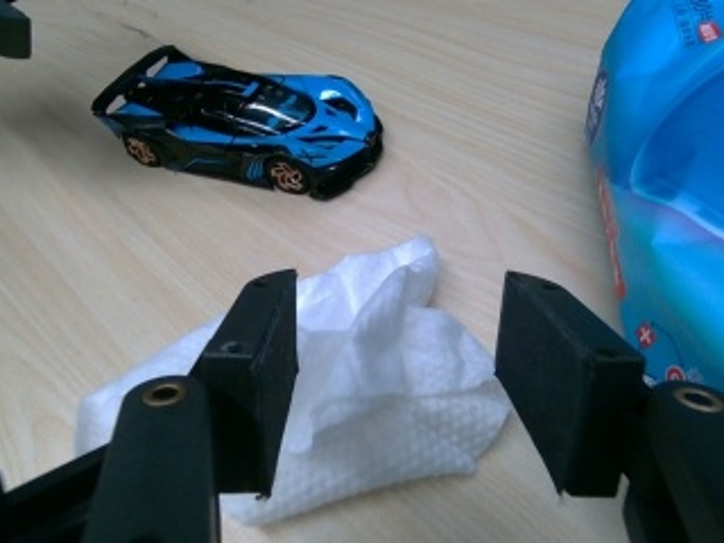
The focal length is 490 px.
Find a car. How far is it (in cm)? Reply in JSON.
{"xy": [272, 130], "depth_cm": 23.9}
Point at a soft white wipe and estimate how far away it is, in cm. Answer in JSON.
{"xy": [399, 403], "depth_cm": 15.4}
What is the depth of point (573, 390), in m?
0.07
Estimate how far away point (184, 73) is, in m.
0.27
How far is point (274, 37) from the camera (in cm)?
34.9
